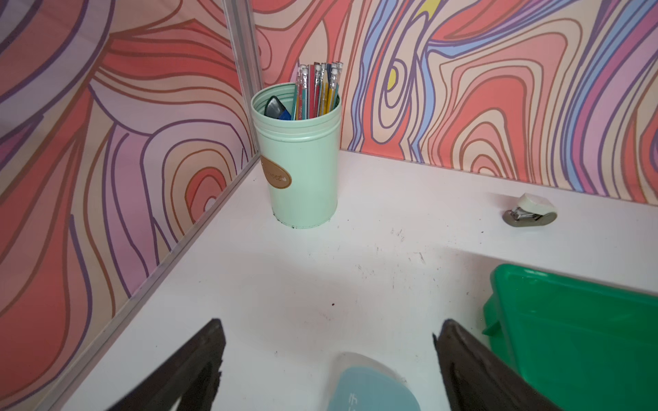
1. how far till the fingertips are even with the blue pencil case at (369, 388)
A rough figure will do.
0.05 m
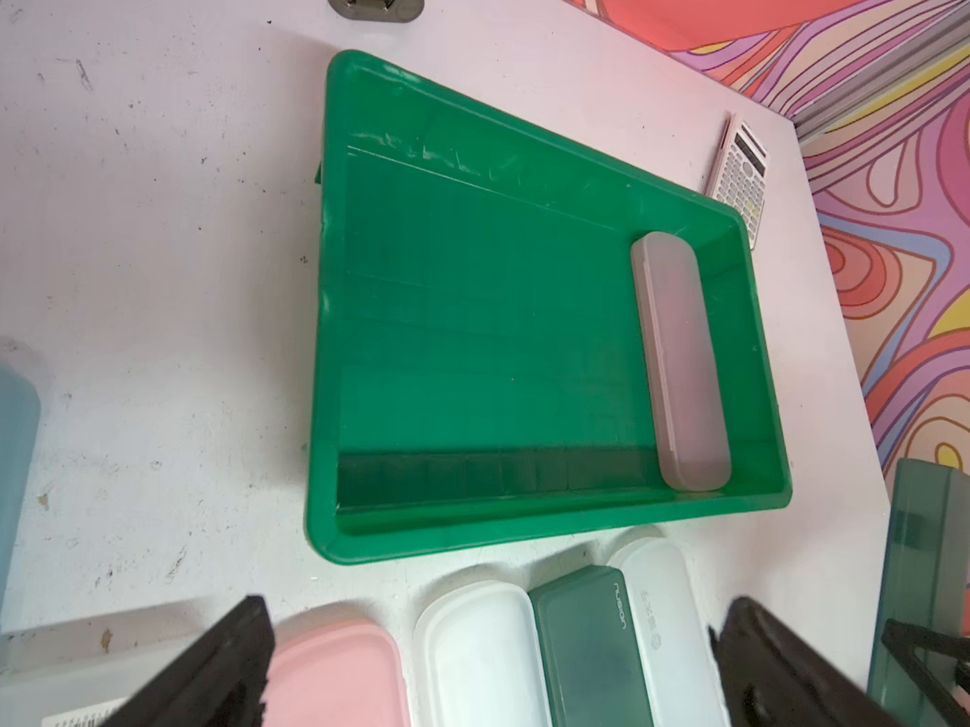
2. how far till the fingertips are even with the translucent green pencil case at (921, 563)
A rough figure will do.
0.15 m
